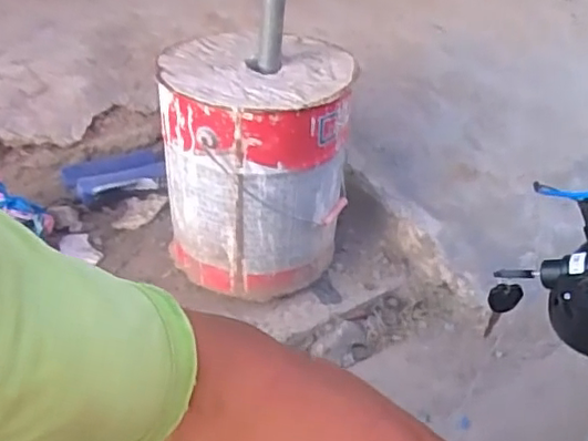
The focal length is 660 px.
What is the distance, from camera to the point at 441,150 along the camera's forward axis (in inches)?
48.75

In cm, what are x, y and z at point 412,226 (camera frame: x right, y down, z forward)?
(20.5, 1.1, 114.3)

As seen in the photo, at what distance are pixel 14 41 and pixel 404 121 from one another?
826 millimetres

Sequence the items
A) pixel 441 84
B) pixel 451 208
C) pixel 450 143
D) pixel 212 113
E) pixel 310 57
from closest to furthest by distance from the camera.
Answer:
1. pixel 212 113
2. pixel 310 57
3. pixel 451 208
4. pixel 450 143
5. pixel 441 84

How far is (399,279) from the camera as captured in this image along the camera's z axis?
110.6 centimetres

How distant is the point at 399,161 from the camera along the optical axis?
122.9 cm

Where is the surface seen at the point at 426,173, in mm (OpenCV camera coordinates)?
(246, -87, 1222)

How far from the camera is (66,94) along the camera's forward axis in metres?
1.350

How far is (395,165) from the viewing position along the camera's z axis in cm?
122.1

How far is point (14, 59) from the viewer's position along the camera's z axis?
1348mm

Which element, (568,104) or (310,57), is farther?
(568,104)

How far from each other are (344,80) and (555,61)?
0.763 m

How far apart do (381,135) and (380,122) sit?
0.053 m

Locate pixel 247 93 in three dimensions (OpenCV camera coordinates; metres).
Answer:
(-0.062, -0.170, 0.889)

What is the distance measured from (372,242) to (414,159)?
7.24 inches

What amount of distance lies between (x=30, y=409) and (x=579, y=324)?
0.362 meters

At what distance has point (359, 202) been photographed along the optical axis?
1.239 meters

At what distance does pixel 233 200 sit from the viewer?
93.8 centimetres

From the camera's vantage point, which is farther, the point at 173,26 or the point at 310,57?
the point at 173,26

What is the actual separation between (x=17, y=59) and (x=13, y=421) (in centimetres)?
122.8

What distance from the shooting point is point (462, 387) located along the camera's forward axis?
0.911 meters

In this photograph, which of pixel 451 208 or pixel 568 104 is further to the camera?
pixel 568 104

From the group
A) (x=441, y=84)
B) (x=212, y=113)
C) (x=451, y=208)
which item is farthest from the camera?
(x=441, y=84)
